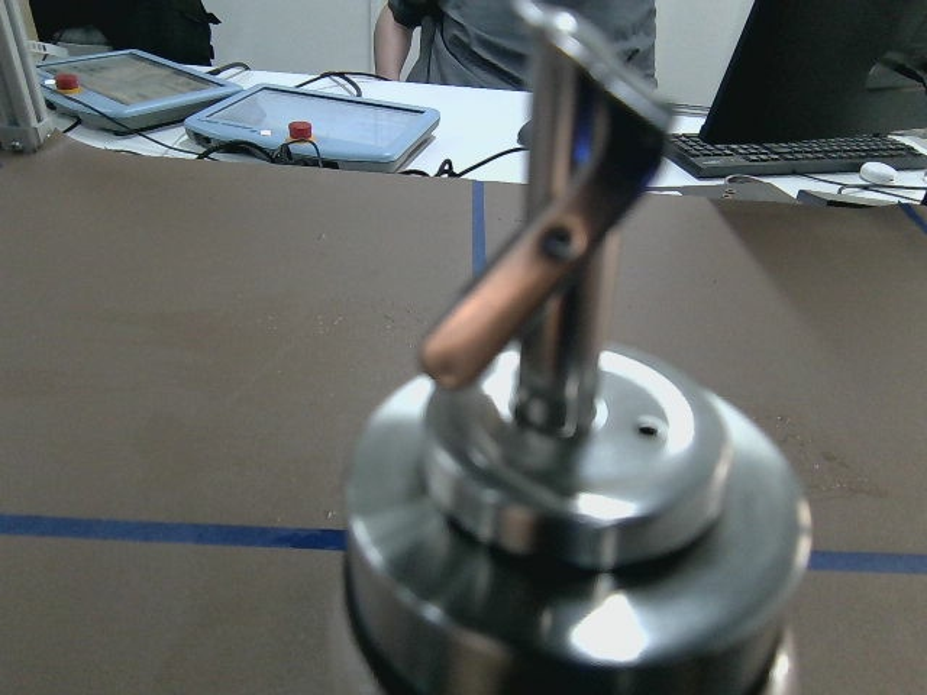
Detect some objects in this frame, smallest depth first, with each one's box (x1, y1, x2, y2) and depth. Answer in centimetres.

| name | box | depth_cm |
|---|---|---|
| metal cylinder with lever | [346, 0, 810, 695] | 13.5 |
| black computer monitor | [700, 0, 927, 143] | 62.4 |
| black keyboard | [666, 135, 927, 178] | 96.7 |
| white computer mouse | [859, 161, 897, 184] | 98.6 |

